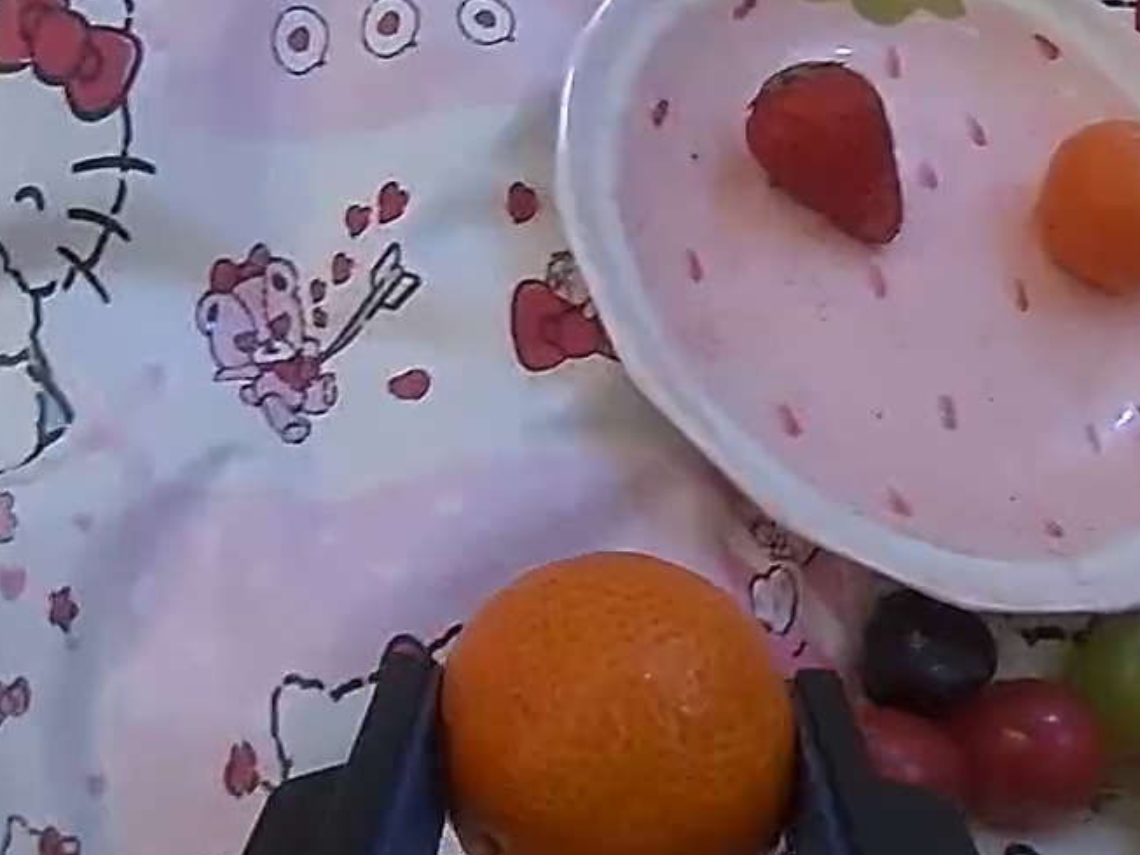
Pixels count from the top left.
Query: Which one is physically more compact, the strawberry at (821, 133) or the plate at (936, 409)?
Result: the strawberry
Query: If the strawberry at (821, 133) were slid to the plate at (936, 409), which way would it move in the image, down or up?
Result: down
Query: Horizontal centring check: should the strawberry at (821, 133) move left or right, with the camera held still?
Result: left
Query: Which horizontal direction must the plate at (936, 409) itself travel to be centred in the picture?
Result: left
